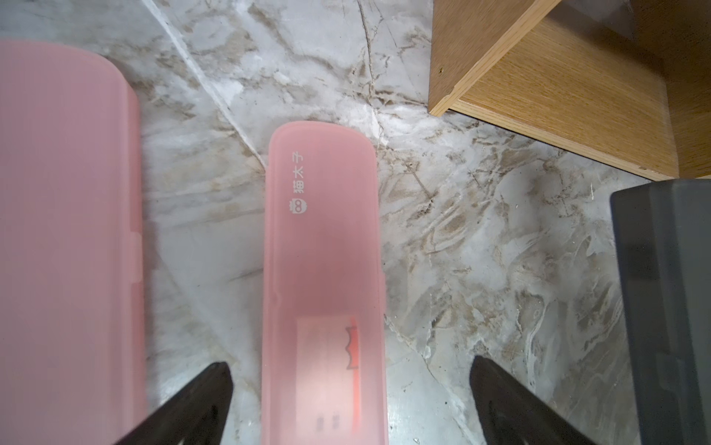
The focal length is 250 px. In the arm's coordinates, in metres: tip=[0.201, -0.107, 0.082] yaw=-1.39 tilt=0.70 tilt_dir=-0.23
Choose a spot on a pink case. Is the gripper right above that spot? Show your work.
Pink case: pixel (324, 283)
Where the gripper would land: (321, 337)
Gap right in the image ~ 0.001 m
Gap up in the image ~ 0.029 m
Image right, in the arm's axes = (cos(yaw), sin(yaw)) = (cos(-1.39), sin(-1.39)) = (0.180, -0.984)
Image up, in the arm's axes = (-sin(yaw), cos(yaw)) = (0.984, 0.180)
Move = gap right * image right + gap up * image up = 0.001 * (0.180, -0.984) + 0.029 * (0.984, 0.180) = (0.029, 0.004) m
Target = tip + move = (0.201, -0.107) + (0.029, 0.004) = (0.230, -0.103) m
Length of the move = sqrt(0.029**2 + 0.004**2) = 0.029 m
Lined up (within 0.02 m)? 0.029 >= 0.02, so no
